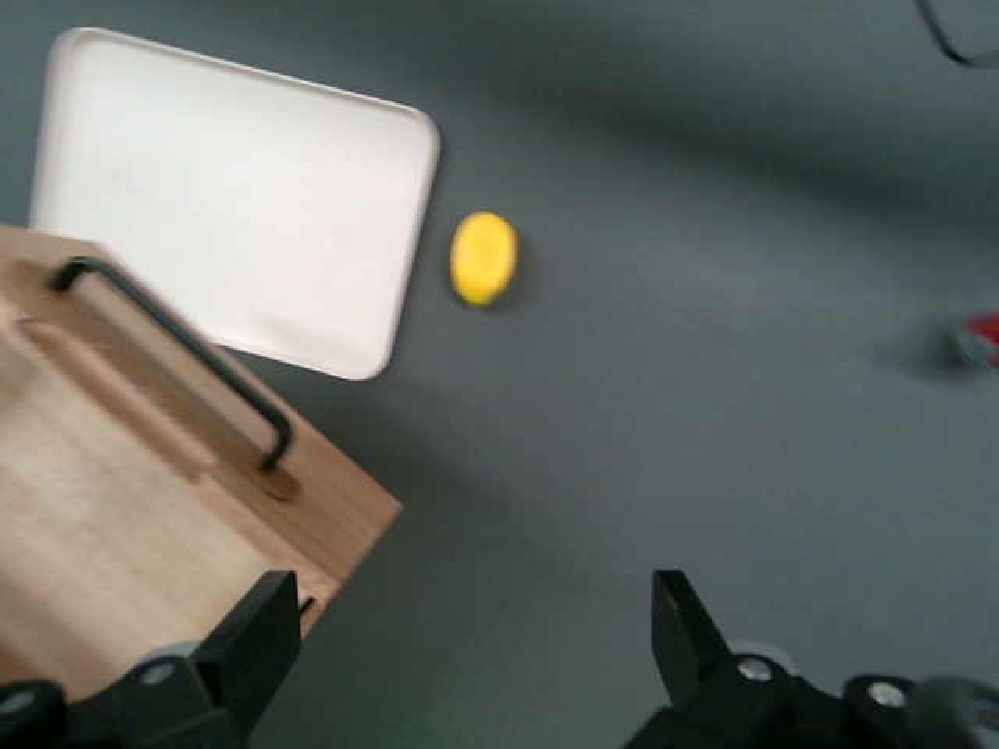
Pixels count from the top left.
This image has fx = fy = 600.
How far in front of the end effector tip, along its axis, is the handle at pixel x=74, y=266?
19.9 cm.

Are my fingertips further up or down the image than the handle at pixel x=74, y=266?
Down.

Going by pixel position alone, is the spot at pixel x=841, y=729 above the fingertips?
No.

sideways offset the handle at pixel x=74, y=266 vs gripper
24.0 cm to the left.

